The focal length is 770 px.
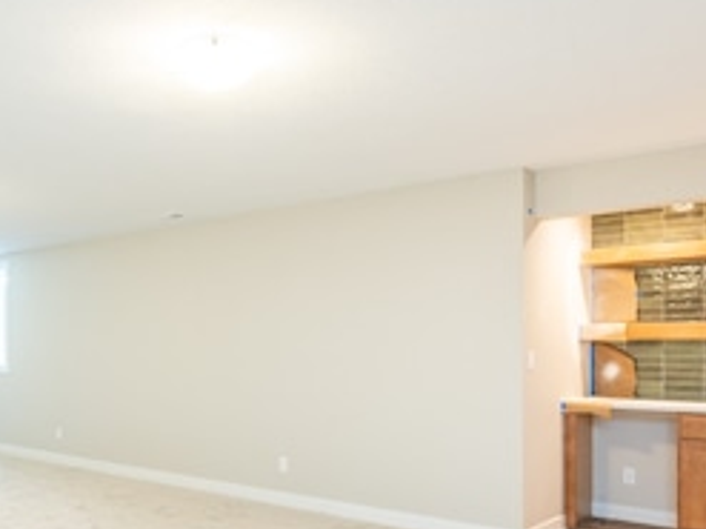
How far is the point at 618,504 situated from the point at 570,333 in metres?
1.28

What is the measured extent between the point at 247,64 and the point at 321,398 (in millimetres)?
3135

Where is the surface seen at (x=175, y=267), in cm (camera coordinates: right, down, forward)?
(-159, 4, 670)

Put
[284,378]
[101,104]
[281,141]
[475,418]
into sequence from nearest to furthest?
[101,104] < [281,141] < [475,418] < [284,378]

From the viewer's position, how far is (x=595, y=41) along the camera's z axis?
310cm

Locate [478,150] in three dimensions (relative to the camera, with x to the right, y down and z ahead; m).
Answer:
(0.64, -0.60, 4.60)

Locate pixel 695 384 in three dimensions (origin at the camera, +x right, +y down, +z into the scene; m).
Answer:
(2.26, 0.87, 5.76)

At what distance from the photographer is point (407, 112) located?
3.84m

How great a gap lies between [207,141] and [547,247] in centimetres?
241

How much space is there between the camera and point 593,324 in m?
5.99

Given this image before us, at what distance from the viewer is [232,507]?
5.63m

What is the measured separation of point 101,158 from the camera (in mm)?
4401

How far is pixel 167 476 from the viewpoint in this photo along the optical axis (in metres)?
6.52

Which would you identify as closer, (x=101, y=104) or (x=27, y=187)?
(x=101, y=104)

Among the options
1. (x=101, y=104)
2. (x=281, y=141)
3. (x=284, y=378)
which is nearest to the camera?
(x=101, y=104)

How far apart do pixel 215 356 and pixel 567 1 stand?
430 centimetres

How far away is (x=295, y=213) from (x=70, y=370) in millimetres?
3172

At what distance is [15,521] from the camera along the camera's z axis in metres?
4.88

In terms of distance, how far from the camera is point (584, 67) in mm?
3369

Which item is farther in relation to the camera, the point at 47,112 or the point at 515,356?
the point at 515,356

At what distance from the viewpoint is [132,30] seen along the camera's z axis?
2.72m

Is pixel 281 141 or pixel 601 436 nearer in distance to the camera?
pixel 281 141

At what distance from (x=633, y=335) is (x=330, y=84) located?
3364 millimetres
